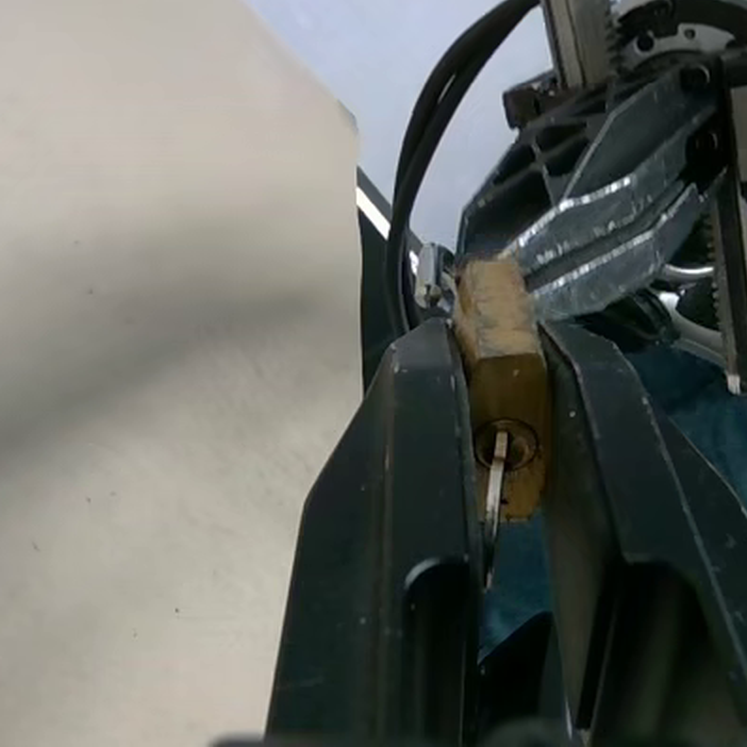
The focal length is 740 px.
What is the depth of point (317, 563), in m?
0.062
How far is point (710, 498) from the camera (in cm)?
6.5
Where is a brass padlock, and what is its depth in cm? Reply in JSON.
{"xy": [500, 389], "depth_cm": 8.5}
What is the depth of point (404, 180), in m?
0.221
